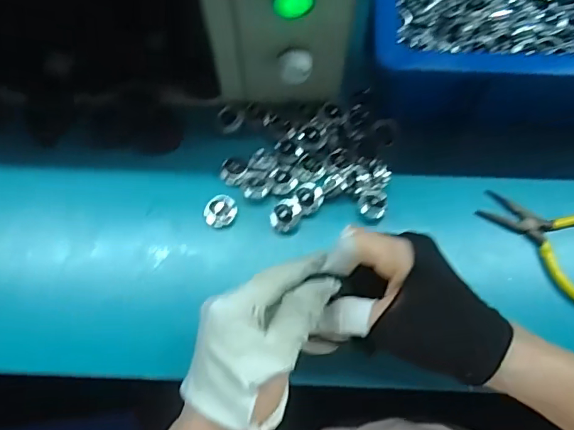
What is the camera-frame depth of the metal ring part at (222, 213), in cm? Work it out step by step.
Edge pixels: (203, 211), (237, 211)
Physical size across the view ≈ 2.9 cm
Apparent size = 237 - 203 = 34 px
Focal length ≈ 480 px
Distance from the camera = focal length × physical size / apparent size = 480 × 2.9 / 34 = 40.9 cm
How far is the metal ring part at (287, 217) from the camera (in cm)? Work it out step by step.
Edge pixels: (286, 198), (286, 233)
Physical size across the view ≈ 3.0 cm
Apparent size = 233 - 198 = 35 px
Distance from the camera = focal length × physical size / apparent size = 480 × 3.0 / 35 = 41.1 cm
